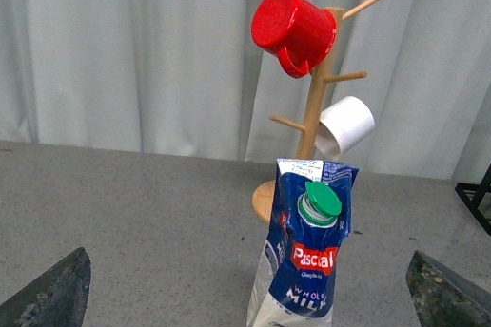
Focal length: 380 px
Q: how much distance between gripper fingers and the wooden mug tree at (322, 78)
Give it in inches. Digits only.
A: 16.7
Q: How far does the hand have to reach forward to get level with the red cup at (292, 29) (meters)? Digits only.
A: 0.348
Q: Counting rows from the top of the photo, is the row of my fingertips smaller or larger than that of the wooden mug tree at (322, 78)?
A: Larger.
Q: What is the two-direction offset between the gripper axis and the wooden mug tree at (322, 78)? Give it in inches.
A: 5.1 right; 1.7 down
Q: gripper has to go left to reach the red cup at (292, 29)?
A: No.
